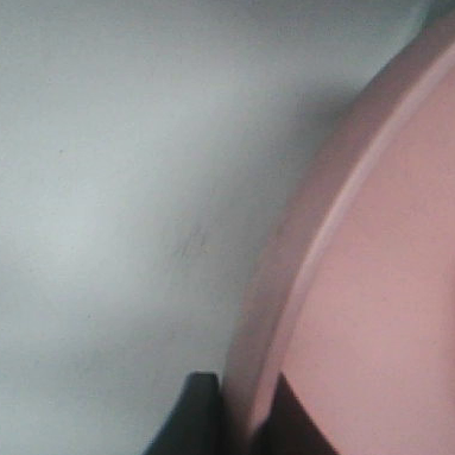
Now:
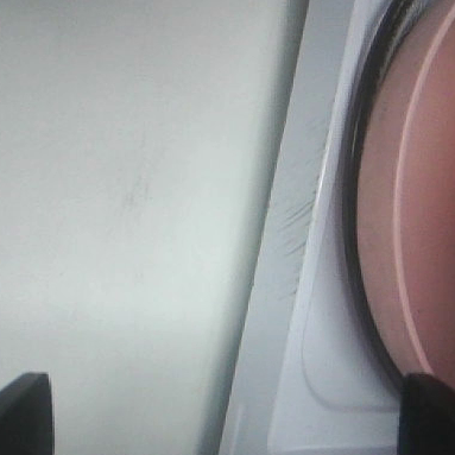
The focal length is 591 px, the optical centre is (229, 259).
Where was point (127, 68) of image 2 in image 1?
[223, 116]
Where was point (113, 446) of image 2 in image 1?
out of view
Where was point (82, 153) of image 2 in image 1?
[154, 194]
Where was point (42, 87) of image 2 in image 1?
[131, 118]
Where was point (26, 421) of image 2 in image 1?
on the gripper
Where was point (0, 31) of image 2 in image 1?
[104, 53]
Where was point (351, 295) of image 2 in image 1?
hidden
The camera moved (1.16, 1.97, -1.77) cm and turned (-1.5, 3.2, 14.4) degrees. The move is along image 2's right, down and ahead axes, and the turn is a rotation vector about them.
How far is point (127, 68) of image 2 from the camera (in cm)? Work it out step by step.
Match in image 1: (223, 116)
Lens distortion: small
Without the rotation = (223, 116) rotated by (1.5, -3.2, -14.4) degrees = (152, 109)
Disparity in y = 109 − 68 = 41 px
Pixels from centre = 109 − 259 = -150 px
Depth = (focal length × move down − pixels from centre × move ahead) ÷ disparity = (591 × 1.97 − (-150) × (-1.77)) ÷ 41 = (1164.27 − 265.5) ÷ 41 = 898.77 ÷ 41 = 21.9 cm
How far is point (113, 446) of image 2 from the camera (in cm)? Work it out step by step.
Match in image 1: out of view, so can't triangulate
Depth ≈ 24.0 cm
